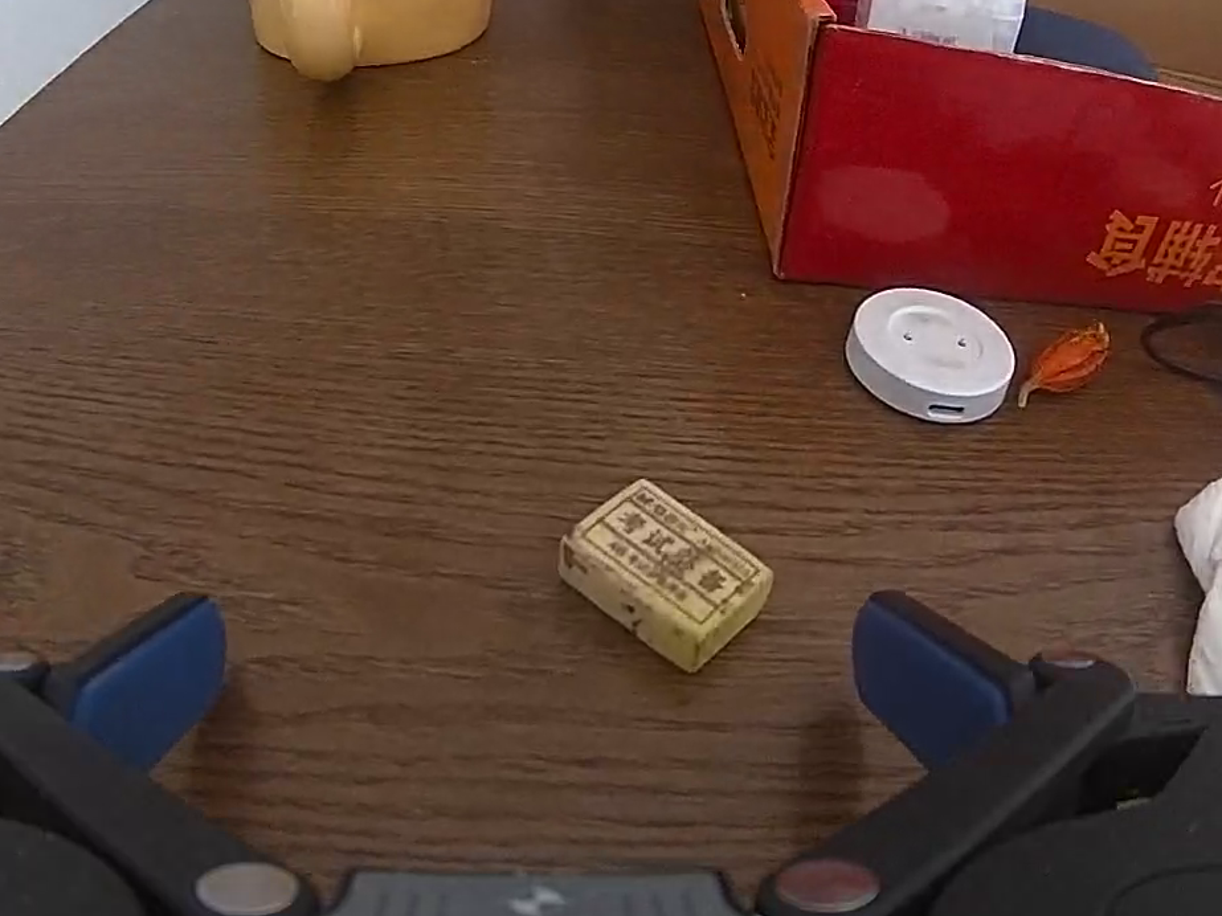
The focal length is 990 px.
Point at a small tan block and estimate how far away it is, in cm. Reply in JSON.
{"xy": [645, 557], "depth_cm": 16.3}
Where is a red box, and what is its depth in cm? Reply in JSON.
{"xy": [902, 163], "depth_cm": 22.2}
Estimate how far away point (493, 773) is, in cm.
14.4
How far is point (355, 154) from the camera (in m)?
0.297
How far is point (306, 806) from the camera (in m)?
0.138
